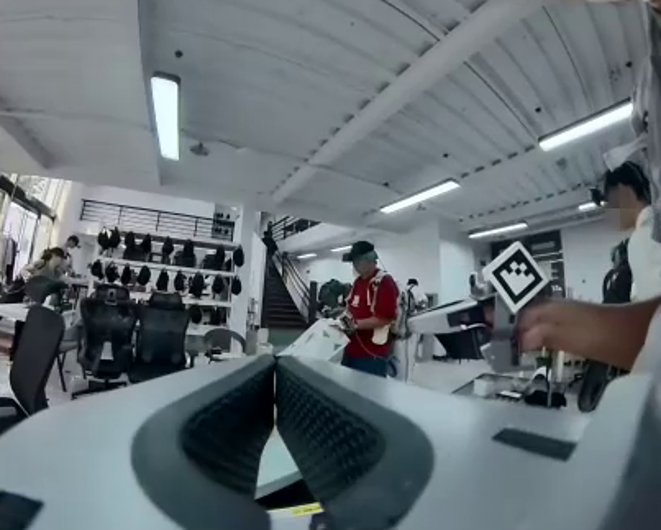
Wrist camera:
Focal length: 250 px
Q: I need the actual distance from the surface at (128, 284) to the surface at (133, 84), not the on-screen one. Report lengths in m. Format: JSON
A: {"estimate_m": 2.32}
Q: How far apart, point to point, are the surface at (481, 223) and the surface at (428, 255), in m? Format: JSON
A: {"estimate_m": 1.39}
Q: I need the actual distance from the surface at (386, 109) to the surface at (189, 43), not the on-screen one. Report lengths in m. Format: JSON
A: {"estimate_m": 1.63}
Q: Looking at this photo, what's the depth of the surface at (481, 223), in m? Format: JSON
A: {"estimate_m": 5.14}
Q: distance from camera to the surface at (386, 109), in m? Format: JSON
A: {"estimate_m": 1.87}
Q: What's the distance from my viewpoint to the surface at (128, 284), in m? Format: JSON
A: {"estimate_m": 2.43}
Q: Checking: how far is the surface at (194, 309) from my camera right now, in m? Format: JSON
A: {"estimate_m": 2.90}
